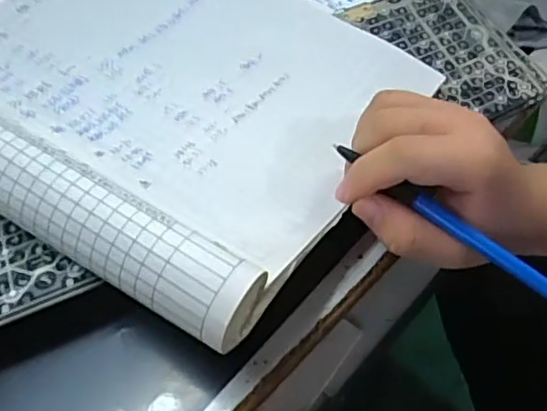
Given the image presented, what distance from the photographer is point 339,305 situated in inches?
12.45

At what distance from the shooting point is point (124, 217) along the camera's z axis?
0.905 ft

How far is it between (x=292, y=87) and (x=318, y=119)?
0.101 ft

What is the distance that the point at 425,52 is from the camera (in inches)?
15.07

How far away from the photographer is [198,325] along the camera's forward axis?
25.9 centimetres

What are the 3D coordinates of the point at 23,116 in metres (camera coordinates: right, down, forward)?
(-0.139, -0.052, 0.350)

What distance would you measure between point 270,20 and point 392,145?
173mm

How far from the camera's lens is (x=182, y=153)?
0.33 meters

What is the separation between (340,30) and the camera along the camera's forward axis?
389mm

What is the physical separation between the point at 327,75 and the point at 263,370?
0.586 ft

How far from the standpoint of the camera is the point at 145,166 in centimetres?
32.6

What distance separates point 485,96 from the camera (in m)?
0.36

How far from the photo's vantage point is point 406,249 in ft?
0.94

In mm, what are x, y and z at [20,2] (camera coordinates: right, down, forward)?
(-174, -144, 421)

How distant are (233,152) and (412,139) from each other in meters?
0.10

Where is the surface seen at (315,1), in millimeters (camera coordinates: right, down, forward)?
(31, -148, 411)

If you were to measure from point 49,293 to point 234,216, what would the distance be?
9.2 cm

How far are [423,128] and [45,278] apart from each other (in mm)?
196
